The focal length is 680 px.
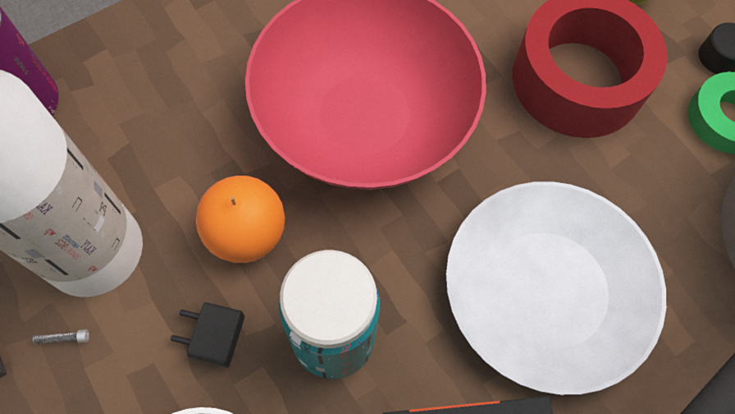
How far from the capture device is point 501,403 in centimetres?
30.1

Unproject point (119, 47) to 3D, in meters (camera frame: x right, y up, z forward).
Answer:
(-0.215, 0.138, 0.591)

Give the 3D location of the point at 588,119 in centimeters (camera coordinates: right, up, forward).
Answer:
(17.5, 6.9, 53.9)

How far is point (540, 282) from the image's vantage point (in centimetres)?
51.4

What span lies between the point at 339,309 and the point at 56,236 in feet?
0.577

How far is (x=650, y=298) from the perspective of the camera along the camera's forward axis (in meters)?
0.495

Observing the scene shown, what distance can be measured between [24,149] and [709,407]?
38.3 cm

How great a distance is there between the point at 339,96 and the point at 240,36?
107mm

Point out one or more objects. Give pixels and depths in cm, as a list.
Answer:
- bolt (63, 338): 48.8 cm
- charger (213, 334): 48.0 cm
- jar (330, 313): 38.4 cm
- plate (556, 287): 51.2 cm

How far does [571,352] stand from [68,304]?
1.212 feet

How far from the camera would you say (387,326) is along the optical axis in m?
0.502

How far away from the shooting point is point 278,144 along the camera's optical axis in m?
0.512

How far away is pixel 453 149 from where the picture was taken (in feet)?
1.653

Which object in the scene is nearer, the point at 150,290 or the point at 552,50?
the point at 150,290

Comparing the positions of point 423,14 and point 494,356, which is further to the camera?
point 423,14

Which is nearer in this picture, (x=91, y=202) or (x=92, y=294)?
(x=91, y=202)

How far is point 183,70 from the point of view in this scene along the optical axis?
58.3 cm

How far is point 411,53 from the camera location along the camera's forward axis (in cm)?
57.4
